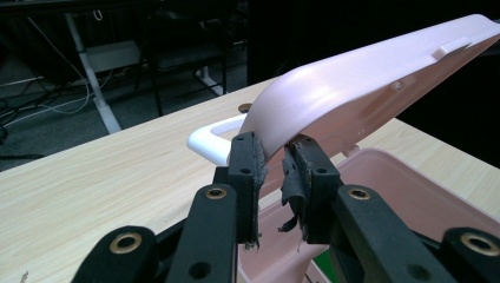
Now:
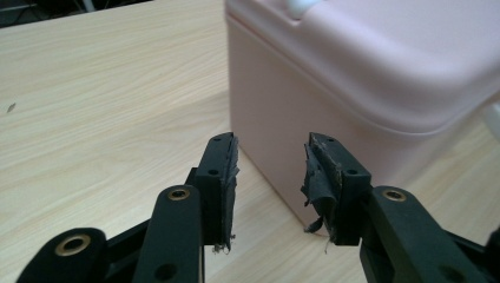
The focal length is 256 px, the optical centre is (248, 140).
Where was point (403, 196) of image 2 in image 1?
on the gripper
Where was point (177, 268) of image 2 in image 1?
on the gripper
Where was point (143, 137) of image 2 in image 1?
out of view
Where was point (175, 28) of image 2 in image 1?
[177, 155]
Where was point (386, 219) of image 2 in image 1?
on the gripper
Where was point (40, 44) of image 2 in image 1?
[53, 185]
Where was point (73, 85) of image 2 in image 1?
[84, 241]
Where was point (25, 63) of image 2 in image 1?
[38, 212]
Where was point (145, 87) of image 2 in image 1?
hidden
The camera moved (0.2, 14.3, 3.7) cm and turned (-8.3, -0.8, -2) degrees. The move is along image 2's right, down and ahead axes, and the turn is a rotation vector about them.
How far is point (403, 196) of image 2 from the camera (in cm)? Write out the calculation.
In image 1: it moves with the camera, so can't triangulate
Estimated depth ≈ 7.0 cm
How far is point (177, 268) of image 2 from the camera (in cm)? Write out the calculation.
In image 1: it moves with the camera, so can't triangulate
Estimated depth ≈ 5.0 cm
